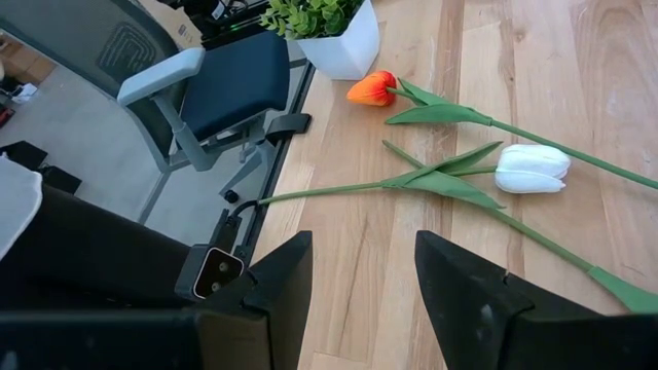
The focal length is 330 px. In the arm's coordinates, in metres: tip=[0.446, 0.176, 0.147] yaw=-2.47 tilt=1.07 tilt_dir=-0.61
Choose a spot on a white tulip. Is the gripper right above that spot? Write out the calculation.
White tulip: at (529, 168)
Where the gripper would land: (449, 337)
Offset right in the picture ≈ 0.077 m
Offset up in the picture ≈ 0.096 m
Picture right, in the arm's axes = (cos(yaw), sin(yaw)) = (cos(-2.47), sin(-2.47)) = (-0.783, -0.622)
Picture up, in the arm's axes = (-sin(yaw), cos(yaw)) = (0.622, -0.783)
Move = offset right · picture right + offset up · picture up = 0.077 · (-0.783, -0.622) + 0.096 · (0.622, -0.783) = (-0.001, -0.123) m
Target = tip + move = (0.446, 0.176) + (-0.001, -0.123) = (0.445, 0.053) m
Length of the move = √((-0.001)² + (-0.123)²) = 0.123 m
Lined up (within 0.02 m)? 0.123 ≥ 0.02, so no
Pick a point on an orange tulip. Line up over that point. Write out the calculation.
Orange tulip: at (370, 87)
Where the gripper would land: (449, 337)
Offset right in the picture ≈ -0.024 m
Offset up in the picture ≈ 0.229 m
Picture right, in the arm's axes = (cos(yaw), sin(yaw)) = (cos(-2.47), sin(-2.47)) = (-0.783, -0.622)
Picture up, in the arm's axes = (-sin(yaw), cos(yaw)) = (0.622, -0.783)
Move = offset right · picture right + offset up · picture up = -0.024 · (-0.783, -0.622) + 0.229 · (0.622, -0.783) = (0.161, -0.164) m
Target = tip + move = (0.446, 0.176) + (0.161, -0.164) = (0.607, 0.012) m
Length of the move = √(0.161² + (-0.164)²) = 0.230 m
Lined up to begin with (within 0.02 m)? 0.230 ≥ 0.02, so no
